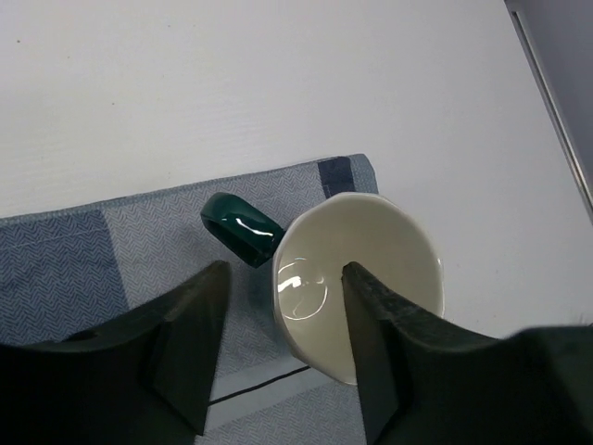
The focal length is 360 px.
The placemat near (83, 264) sits 14.6 centimetres from the gripper's fingertips.
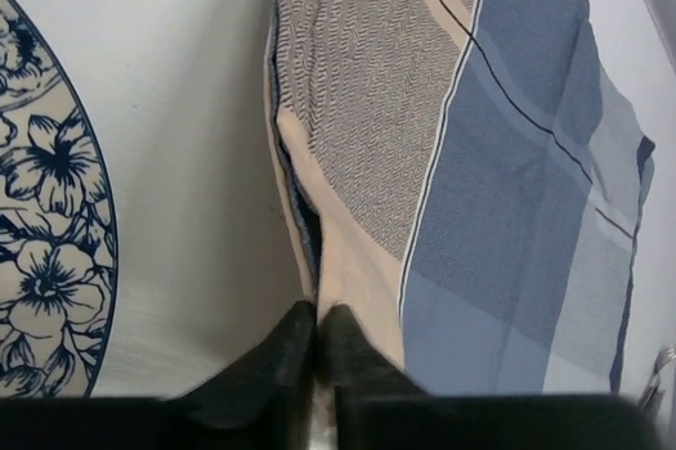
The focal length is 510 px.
The plate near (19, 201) sits 9.7 centimetres from the gripper's fingertips.
